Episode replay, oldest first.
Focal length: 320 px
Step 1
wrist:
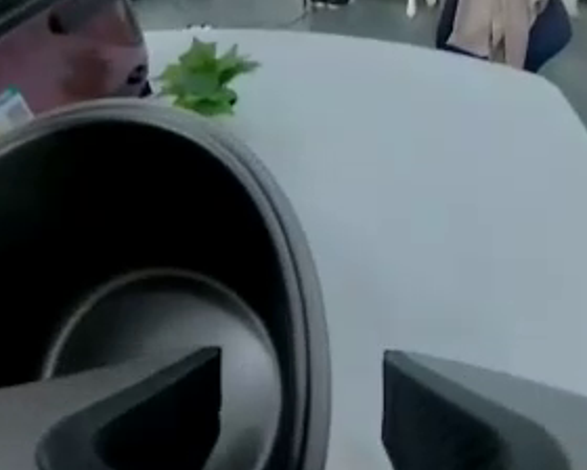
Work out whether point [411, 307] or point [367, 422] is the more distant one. It's point [411, 307].
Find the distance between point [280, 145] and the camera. It's roughly 31.9 cm from the lens.
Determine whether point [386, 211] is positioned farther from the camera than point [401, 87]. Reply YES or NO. NO
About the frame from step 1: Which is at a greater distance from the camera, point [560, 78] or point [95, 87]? Point [560, 78] is further.
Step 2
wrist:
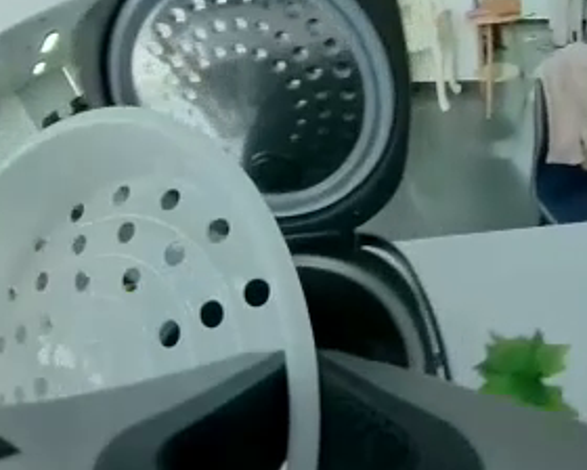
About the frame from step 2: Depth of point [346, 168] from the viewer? Somewhere near 26.2 cm.
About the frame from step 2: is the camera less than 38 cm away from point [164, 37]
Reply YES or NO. YES
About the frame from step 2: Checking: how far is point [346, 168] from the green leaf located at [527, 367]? Approximately 25.9 cm.
